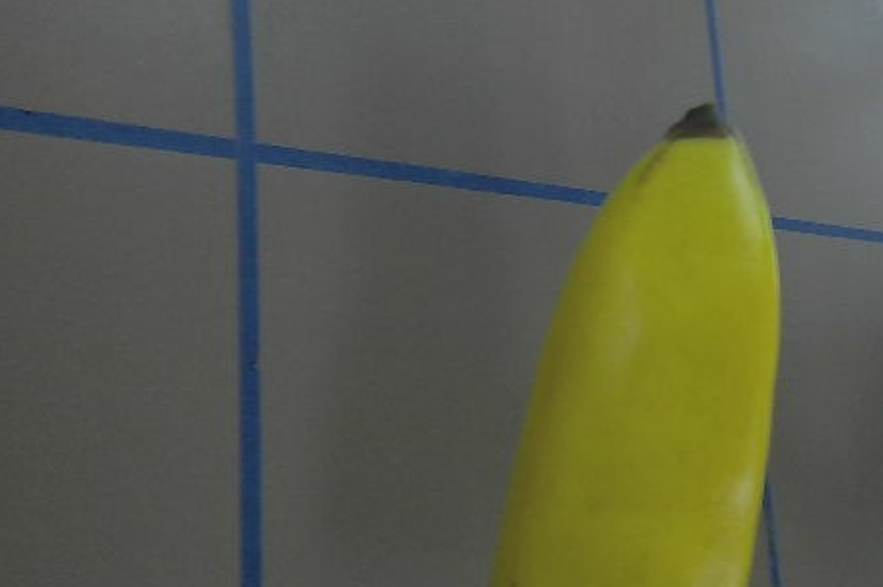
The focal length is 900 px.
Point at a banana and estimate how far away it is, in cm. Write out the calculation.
Location: (635, 490)
Edge pixels: (534, 387), (770, 421)
Size in pixels = √((770 − 534)² + (421 − 387)²) = 238 px
Actual size ≈ 4.0 cm
Distance = focal length × actual size / size in pixels = 900 × 4.0 / 238 = 15.1 cm
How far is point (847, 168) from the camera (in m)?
0.827
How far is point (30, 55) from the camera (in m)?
0.386
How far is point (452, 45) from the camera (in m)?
0.541
